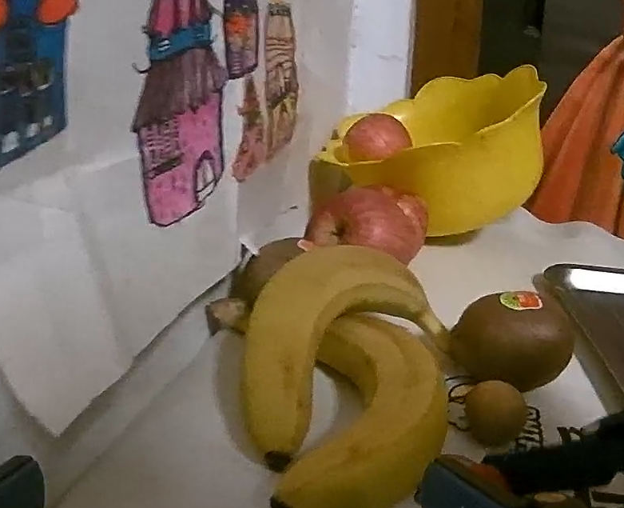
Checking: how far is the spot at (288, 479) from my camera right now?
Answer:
Around 18.9 cm.
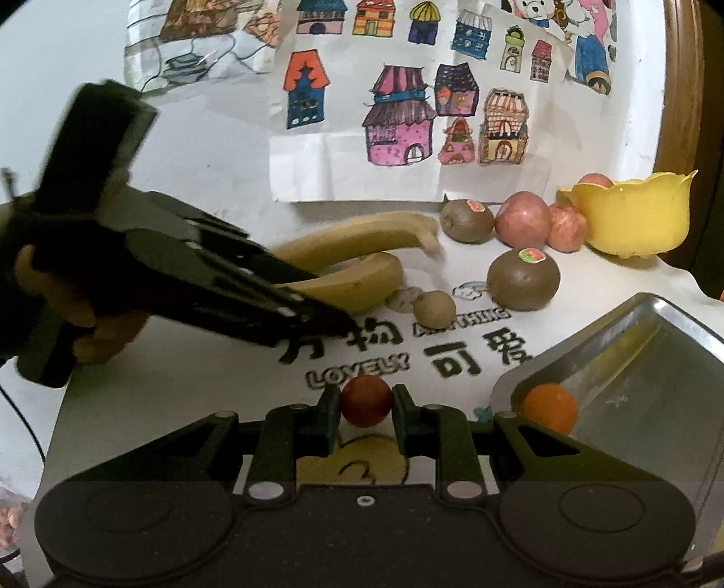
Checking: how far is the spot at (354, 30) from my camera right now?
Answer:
Around 24.2 cm.
